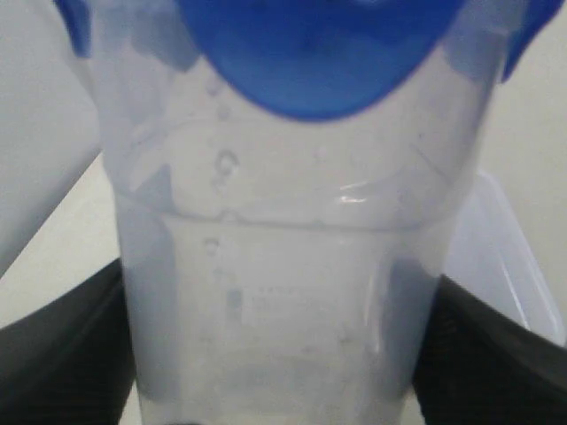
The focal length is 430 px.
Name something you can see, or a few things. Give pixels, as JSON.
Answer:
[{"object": "lid", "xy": [310, 53]}, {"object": "container", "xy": [292, 266]}]

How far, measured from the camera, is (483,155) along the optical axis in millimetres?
402

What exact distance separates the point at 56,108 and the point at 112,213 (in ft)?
0.64

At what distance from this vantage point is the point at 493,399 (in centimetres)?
7.2

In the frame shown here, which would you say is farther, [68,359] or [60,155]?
[60,155]

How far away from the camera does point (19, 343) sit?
0.07 meters

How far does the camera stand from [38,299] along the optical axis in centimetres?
44.4

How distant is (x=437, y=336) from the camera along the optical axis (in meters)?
0.10

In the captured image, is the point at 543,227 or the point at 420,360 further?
the point at 543,227

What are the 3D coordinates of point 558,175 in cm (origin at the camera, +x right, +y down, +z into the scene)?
(22.5, -1.4, 35.8)

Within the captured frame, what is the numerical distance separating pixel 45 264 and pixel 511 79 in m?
0.55

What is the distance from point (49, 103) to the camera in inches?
23.19

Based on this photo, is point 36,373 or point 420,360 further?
point 420,360

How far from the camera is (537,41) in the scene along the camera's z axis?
20.48 inches

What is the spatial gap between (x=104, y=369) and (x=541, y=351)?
8.1 cm

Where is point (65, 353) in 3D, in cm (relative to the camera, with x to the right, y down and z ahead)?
(-3.5, 2.6, 7.2)

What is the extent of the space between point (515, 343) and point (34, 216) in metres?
0.60

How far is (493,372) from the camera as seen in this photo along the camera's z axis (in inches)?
2.85
